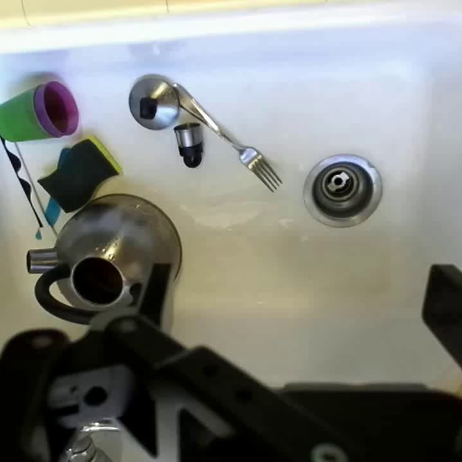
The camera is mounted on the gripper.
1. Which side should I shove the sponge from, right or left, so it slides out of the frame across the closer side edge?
right
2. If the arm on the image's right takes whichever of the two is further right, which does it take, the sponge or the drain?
the drain
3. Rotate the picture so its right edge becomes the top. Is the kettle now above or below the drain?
below
